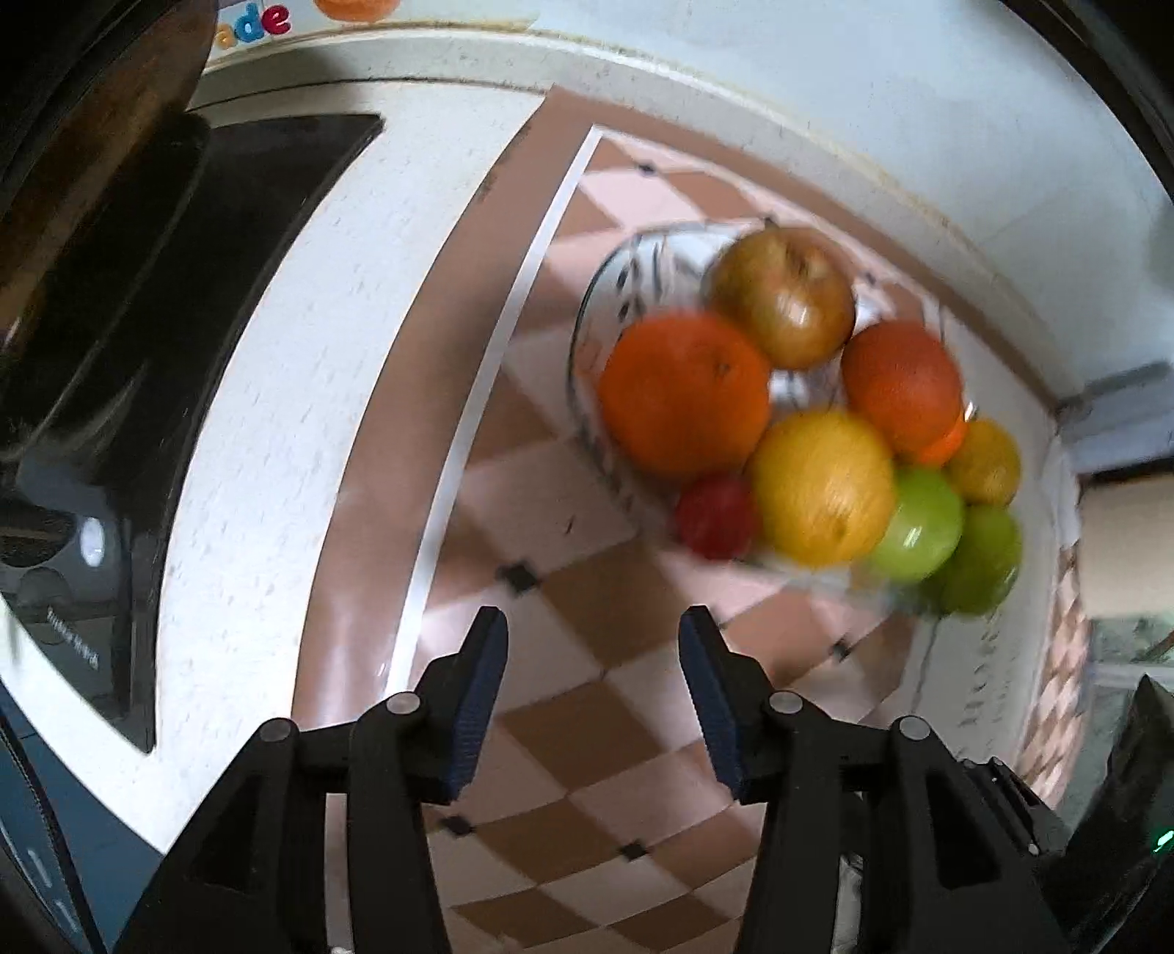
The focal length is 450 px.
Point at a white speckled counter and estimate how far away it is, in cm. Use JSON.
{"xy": [257, 441], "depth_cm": 16.2}
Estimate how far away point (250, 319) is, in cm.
16.6
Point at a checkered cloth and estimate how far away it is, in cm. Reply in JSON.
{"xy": [587, 771], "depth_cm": 17.0}
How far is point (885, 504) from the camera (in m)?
0.14
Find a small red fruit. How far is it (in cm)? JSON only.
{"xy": [715, 517], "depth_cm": 14.1}
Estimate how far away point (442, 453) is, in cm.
17.7
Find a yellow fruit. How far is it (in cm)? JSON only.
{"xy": [822, 489], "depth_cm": 13.4}
